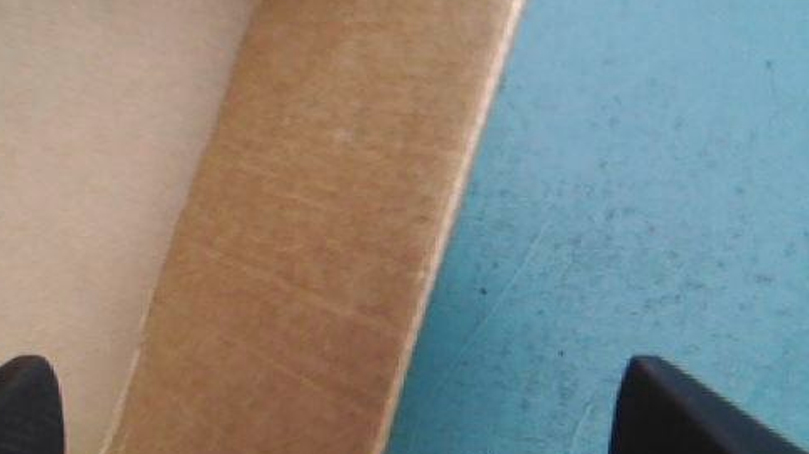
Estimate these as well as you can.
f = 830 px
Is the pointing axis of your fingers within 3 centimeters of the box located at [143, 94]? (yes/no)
no
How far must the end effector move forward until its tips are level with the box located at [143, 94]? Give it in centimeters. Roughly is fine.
approximately 18 centimeters
